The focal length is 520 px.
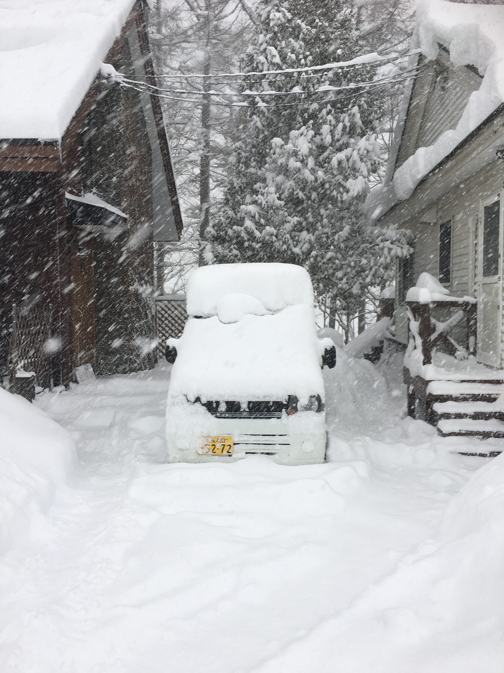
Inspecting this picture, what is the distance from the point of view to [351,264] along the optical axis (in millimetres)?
11859

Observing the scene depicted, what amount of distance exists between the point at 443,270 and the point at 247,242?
14.3 ft

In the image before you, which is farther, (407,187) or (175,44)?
(175,44)

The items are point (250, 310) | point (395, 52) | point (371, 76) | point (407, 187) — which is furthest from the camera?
point (395, 52)

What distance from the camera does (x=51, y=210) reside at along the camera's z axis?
26.0 feet

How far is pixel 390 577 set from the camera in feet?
9.75

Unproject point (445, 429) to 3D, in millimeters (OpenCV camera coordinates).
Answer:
(2243, 1081, 6000)

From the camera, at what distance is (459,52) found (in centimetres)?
772

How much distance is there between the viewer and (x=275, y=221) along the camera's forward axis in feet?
38.8

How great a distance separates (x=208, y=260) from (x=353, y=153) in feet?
15.2

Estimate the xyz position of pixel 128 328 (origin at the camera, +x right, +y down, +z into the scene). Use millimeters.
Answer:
(-2651, -170, 11086)

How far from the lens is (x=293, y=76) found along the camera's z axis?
11.7m

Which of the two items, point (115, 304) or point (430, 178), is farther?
point (115, 304)

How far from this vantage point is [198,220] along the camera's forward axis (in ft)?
75.0

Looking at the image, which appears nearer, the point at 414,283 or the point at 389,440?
the point at 389,440

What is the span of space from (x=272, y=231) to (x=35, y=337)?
5779 mm

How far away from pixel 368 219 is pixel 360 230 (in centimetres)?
48

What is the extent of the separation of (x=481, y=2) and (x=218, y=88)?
9538 mm

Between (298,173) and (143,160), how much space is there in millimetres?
3766

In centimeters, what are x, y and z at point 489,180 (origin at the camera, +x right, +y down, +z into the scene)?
(353, -231, 767)

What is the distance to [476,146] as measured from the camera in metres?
7.05

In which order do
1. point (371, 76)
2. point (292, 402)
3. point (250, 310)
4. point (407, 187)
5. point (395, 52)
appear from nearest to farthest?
point (292, 402) < point (250, 310) < point (407, 187) < point (371, 76) < point (395, 52)

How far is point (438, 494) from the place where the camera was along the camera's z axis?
177 inches
